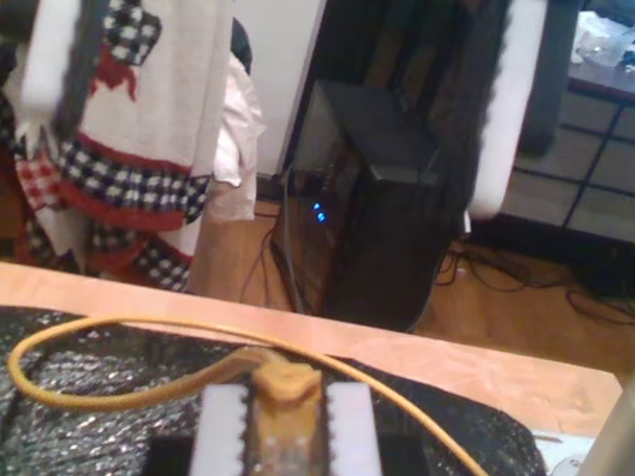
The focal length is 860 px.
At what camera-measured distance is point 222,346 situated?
58.6 cm

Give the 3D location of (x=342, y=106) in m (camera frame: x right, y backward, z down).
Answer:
(0.059, -1.984, -0.304)

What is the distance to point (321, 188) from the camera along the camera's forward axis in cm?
197.2

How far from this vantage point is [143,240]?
48.75 inches

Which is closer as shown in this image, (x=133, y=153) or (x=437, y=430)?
(x=437, y=430)

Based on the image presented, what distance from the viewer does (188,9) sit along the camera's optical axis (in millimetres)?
1086

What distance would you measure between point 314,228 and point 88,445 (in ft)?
4.973

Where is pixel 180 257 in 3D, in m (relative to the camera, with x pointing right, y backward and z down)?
(-0.208, -1.307, 0.030)

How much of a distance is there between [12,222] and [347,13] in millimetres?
1069

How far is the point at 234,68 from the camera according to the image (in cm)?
134.4

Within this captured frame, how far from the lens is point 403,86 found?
2.439 metres

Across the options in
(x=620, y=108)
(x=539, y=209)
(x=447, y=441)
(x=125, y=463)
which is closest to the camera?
(x=125, y=463)

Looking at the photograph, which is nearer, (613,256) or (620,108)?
(620,108)

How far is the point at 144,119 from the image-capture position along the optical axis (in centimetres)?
111.1

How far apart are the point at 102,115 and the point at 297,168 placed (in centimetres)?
110.3

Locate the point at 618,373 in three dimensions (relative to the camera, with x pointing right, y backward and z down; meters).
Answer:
(0.793, -2.314, 0.356)

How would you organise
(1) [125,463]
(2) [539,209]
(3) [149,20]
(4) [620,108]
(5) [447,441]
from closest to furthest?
1. (1) [125,463]
2. (5) [447,441]
3. (3) [149,20]
4. (4) [620,108]
5. (2) [539,209]

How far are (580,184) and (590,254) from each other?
10.80 inches

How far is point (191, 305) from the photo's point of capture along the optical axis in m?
0.742

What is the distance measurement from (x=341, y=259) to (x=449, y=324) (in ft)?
1.882

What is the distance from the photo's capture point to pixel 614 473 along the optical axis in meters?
0.605

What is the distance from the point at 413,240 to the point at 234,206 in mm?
491

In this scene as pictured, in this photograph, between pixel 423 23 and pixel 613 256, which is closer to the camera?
pixel 423 23
